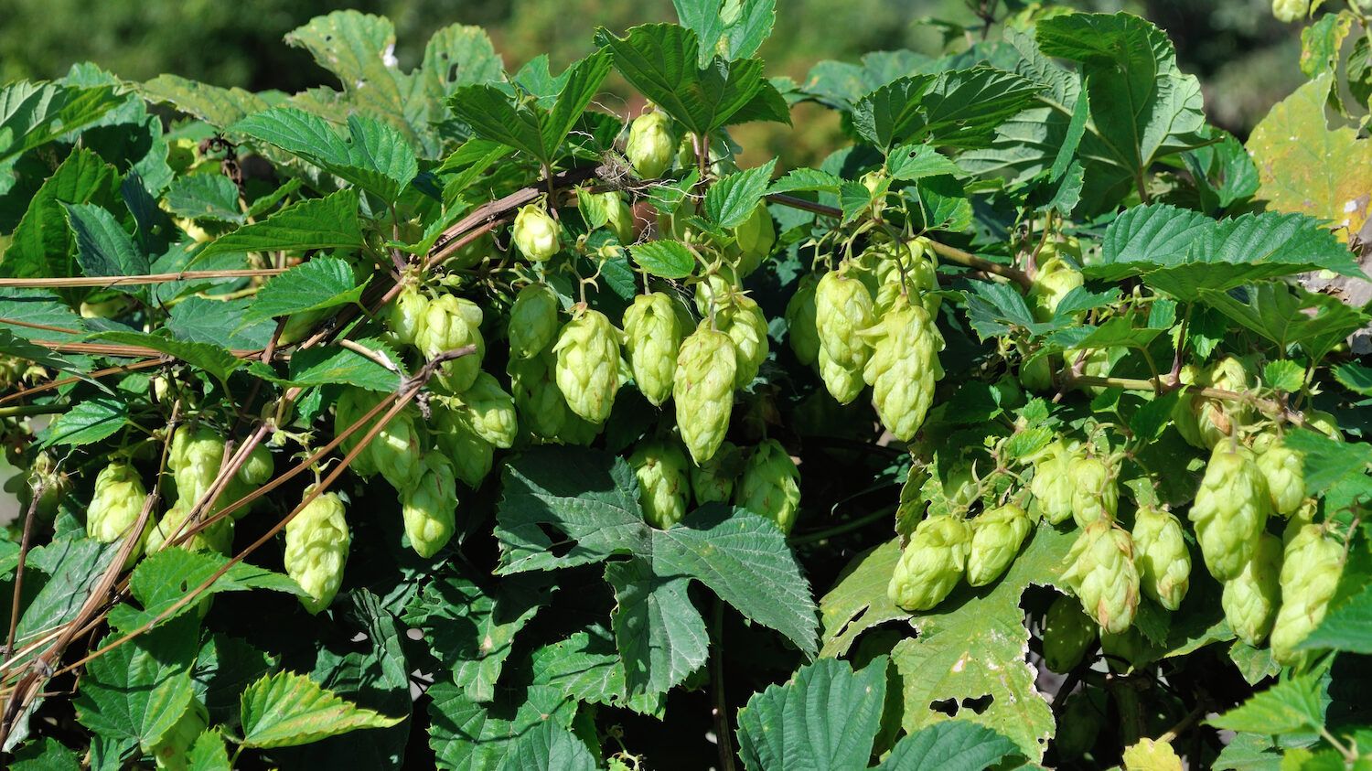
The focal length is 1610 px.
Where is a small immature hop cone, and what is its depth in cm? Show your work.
Position in the image: (905, 367)
Edge pixels: (902, 441), (907, 296)
Apparent span = √((907 − 902)² + (441 − 296)²) = 145 px
True span ≈ 4.3 cm
Depth = focal length × true span / apparent span = 1610 × 4.3 / 145 = 47.7 cm
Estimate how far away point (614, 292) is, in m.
0.544
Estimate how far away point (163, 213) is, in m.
0.605
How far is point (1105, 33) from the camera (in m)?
0.562
